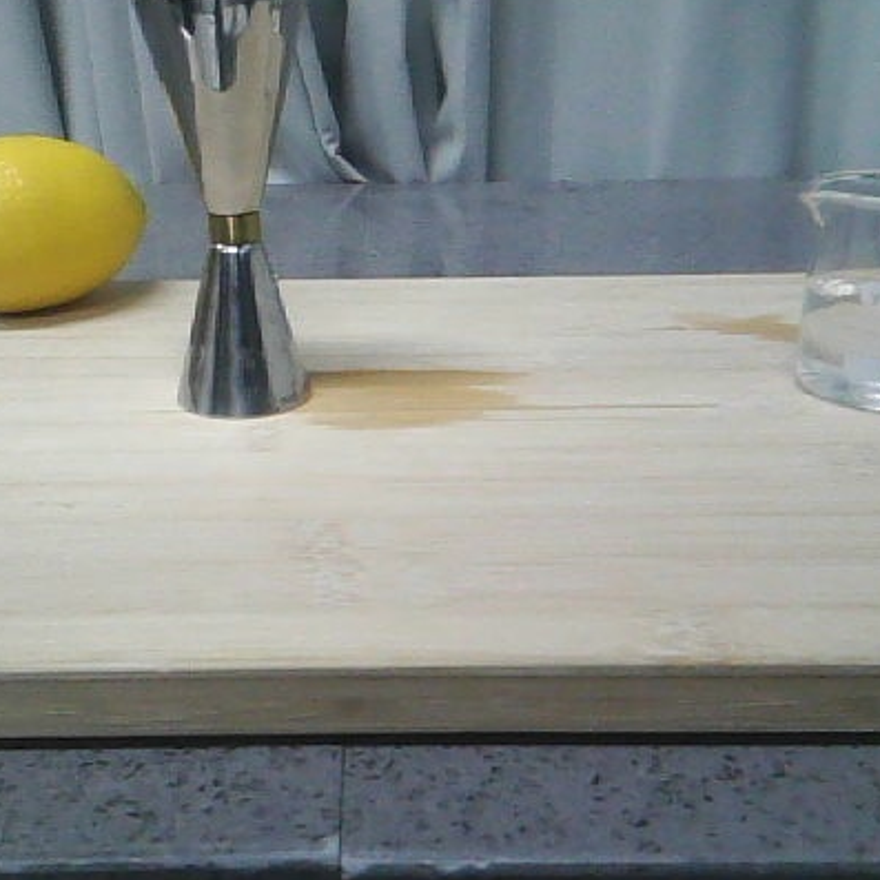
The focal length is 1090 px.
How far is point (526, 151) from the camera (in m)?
0.782
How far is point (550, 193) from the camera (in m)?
0.795
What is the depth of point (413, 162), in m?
0.756
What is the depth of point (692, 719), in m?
0.206
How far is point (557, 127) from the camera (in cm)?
78.3
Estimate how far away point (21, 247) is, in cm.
37.8
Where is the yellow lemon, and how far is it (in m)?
(7, 224), 0.377 m
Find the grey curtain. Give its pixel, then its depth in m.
(404, 58), 0.739 m
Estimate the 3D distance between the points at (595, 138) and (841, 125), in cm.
17.0
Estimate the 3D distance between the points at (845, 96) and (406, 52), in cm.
30.8
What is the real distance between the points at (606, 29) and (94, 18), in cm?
35.0
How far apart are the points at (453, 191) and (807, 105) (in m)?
0.263
